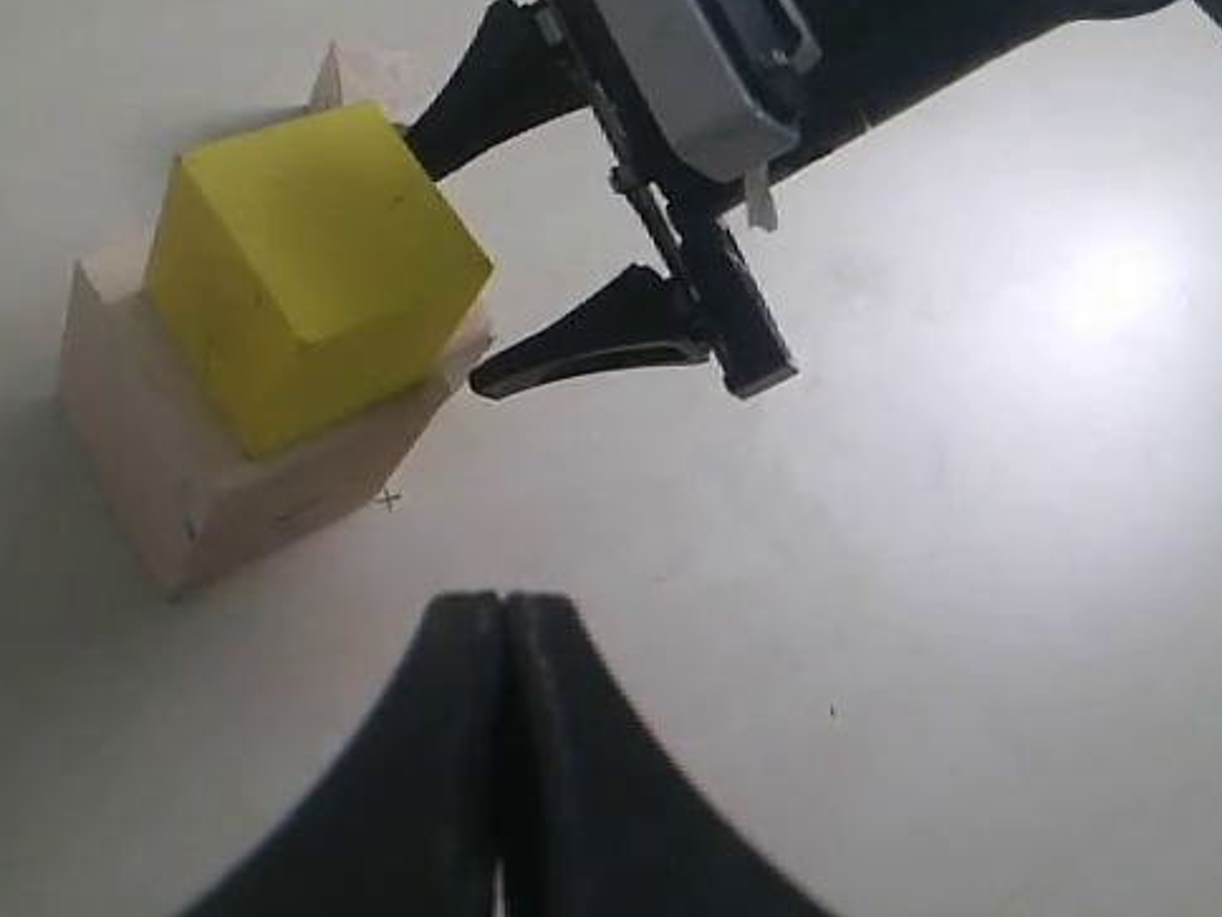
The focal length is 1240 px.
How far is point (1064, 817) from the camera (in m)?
0.459
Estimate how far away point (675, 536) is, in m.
0.460
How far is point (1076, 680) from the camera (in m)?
0.495
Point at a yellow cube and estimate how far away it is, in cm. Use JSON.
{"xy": [316, 274], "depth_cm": 29.2}
